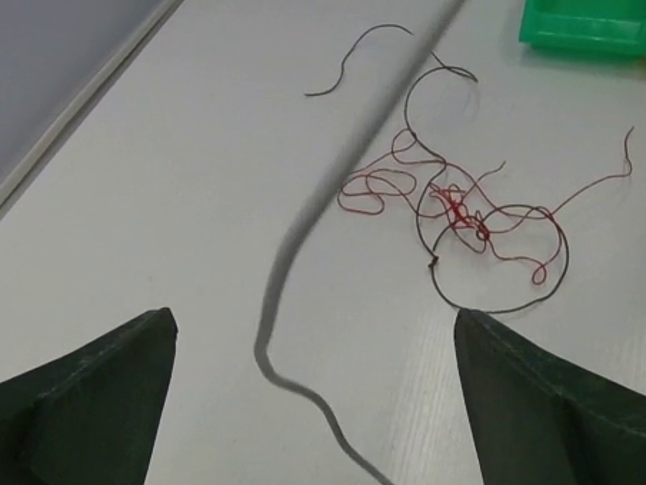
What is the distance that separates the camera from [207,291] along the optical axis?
1.491ft

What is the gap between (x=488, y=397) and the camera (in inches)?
4.75

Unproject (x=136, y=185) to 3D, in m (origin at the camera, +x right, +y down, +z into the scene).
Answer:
(-0.181, -0.055, 0.549)

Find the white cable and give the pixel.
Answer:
(303, 215)

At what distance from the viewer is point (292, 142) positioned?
550mm

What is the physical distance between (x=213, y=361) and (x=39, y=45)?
43.2 cm

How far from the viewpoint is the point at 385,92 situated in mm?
565

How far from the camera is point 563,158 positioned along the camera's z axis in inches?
18.79

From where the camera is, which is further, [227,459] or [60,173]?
[60,173]

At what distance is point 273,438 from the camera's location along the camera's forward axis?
369mm

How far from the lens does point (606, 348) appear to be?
36.7cm

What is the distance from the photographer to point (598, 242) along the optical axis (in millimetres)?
419

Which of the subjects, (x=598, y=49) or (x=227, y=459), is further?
(x=598, y=49)

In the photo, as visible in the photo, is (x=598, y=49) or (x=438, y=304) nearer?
(x=438, y=304)

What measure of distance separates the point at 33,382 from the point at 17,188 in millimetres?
570

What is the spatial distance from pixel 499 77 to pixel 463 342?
473 millimetres

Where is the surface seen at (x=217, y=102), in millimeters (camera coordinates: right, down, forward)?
(-113, -151, 611)

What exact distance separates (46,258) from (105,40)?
332 mm
